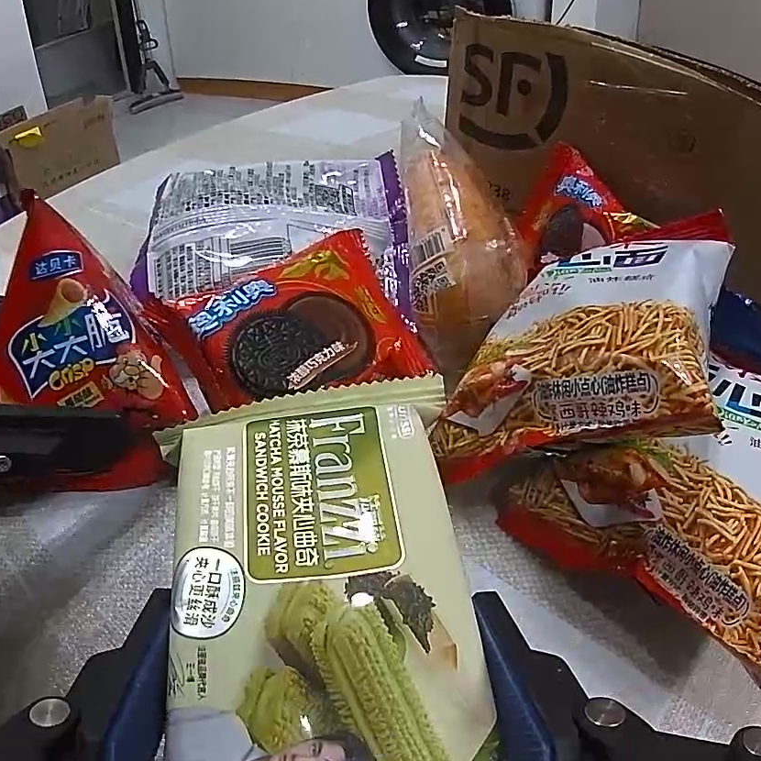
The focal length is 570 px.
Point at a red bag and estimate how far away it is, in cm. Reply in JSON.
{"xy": [311, 319], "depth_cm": 17.8}
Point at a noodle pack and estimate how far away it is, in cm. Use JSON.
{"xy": [709, 523], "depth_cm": 12.2}
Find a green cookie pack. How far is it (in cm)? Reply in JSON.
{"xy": [332, 721], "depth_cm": 8.7}
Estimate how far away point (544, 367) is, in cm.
13.3
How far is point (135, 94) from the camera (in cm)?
256.3
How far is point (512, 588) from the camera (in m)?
0.152
